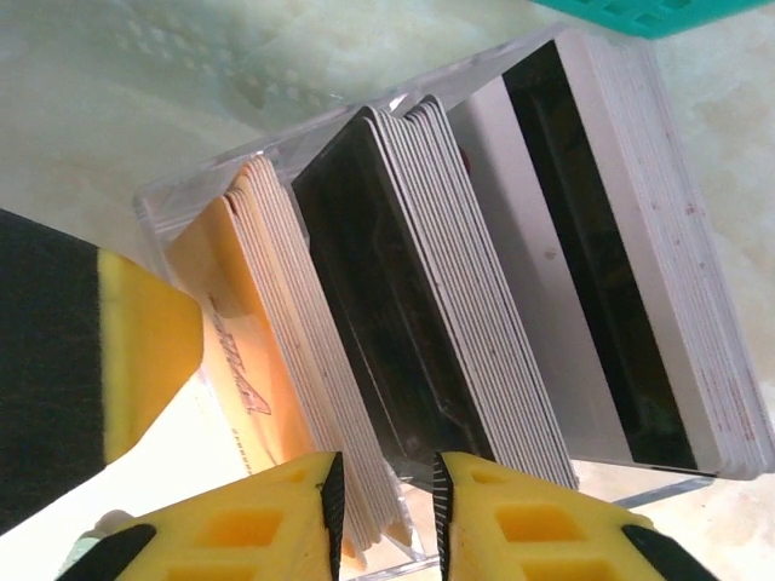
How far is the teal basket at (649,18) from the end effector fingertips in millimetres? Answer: 152 millimeters
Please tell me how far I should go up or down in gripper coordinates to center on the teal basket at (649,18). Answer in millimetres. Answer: up: 86 millimeters
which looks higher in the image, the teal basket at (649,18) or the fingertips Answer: the teal basket at (649,18)
